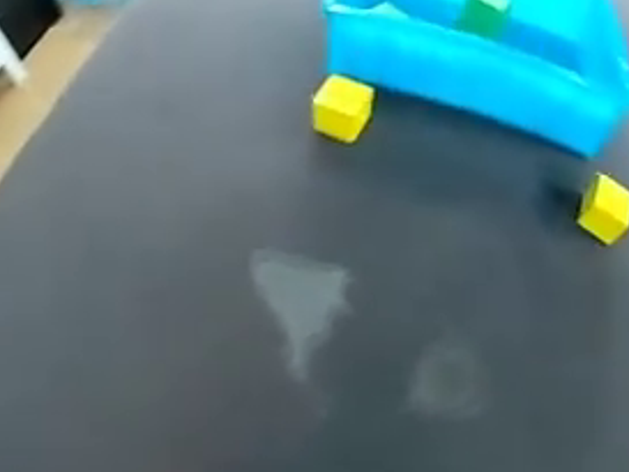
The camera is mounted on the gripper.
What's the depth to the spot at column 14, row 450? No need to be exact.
Close to 23 centimetres.
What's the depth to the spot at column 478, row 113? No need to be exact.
Close to 35 centimetres.
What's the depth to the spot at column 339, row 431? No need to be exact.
Close to 25 centimetres.
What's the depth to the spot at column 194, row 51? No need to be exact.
Close to 39 centimetres.
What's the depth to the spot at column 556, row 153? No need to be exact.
Close to 34 centimetres.
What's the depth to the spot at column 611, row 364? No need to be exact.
Close to 27 centimetres.
